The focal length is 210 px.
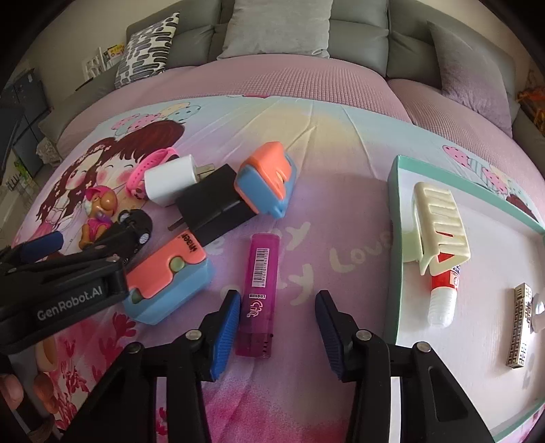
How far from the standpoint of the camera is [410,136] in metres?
0.213

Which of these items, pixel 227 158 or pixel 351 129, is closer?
pixel 227 158

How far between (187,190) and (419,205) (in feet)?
0.514

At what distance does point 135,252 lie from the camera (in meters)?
0.132

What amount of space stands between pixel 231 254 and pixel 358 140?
180 mm

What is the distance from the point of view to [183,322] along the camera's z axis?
0.119m

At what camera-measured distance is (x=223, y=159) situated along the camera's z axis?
0.190 metres

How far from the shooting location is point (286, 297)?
0.126m

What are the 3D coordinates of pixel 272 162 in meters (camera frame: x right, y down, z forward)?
(-0.003, -0.050, 0.129)

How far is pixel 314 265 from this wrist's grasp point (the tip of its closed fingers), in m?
0.032

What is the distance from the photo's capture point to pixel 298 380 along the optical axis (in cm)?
9.9

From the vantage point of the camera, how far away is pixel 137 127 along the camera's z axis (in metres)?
0.257

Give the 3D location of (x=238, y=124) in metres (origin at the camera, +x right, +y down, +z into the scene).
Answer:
(-0.046, -0.141, 0.225)

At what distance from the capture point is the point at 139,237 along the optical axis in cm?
13.1

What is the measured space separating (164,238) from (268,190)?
9.3 centimetres

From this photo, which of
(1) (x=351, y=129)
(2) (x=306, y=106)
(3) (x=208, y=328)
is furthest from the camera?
(2) (x=306, y=106)

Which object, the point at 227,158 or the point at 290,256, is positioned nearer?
the point at 290,256

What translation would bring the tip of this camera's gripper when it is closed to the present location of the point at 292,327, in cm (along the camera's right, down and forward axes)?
(0.9, 1.4, -1.3)

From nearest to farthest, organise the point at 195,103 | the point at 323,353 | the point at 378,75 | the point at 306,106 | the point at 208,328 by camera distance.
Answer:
the point at 208,328 → the point at 323,353 → the point at 306,106 → the point at 195,103 → the point at 378,75

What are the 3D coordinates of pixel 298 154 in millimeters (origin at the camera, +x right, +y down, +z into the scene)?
(21, -83, 190)

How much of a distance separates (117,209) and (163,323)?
14.0 centimetres

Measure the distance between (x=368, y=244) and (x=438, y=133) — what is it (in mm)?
368

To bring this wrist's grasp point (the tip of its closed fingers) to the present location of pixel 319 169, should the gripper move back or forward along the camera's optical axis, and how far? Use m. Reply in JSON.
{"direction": "forward", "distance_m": 0.049}

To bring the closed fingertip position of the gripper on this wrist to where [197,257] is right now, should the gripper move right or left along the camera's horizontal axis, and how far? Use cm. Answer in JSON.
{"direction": "left", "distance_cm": 4.9}

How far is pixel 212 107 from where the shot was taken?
10.36 inches

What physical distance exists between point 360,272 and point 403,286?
1.27 inches
